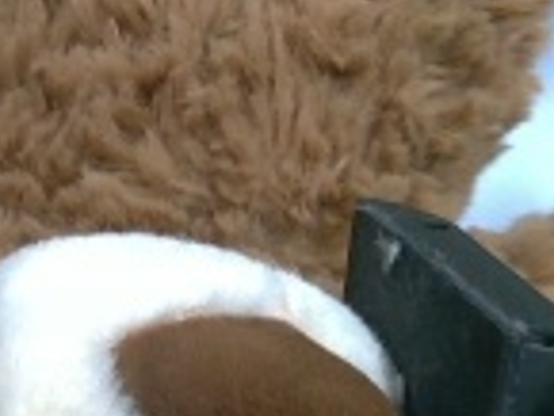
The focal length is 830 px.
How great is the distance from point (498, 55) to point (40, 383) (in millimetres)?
125

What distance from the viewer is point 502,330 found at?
0.08m

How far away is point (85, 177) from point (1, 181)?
15 mm

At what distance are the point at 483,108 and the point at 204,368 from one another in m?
0.11

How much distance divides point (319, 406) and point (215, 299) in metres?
0.02

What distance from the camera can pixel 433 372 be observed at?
0.09 m

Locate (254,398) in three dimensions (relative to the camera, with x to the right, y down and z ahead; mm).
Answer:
(-3, 19, 85)

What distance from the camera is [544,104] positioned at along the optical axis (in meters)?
0.25

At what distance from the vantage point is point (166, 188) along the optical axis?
148 millimetres

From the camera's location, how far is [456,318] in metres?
0.09

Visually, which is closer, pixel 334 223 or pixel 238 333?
pixel 238 333

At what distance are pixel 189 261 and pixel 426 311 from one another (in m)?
0.03

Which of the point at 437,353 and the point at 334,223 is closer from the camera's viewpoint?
the point at 437,353

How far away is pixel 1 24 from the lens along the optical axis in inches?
5.75

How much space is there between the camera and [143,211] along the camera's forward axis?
14.7 cm

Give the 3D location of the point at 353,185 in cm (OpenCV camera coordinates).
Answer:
(1.3, -0.4, 15.9)

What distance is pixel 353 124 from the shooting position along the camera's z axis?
0.16 m

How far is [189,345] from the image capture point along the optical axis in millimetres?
88

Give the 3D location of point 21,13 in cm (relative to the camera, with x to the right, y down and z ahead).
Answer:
(-4.7, -3.6, 14.7)

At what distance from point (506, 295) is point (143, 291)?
1.41 inches
